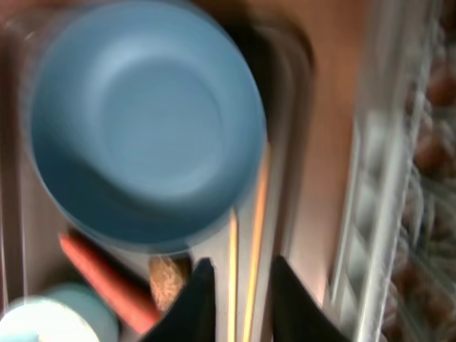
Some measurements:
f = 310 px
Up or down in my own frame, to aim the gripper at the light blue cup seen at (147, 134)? down
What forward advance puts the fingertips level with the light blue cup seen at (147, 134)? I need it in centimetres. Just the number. 20.8
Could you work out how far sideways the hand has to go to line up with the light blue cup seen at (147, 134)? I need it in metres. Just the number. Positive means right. -0.096
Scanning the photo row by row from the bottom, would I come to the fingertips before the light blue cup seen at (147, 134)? yes
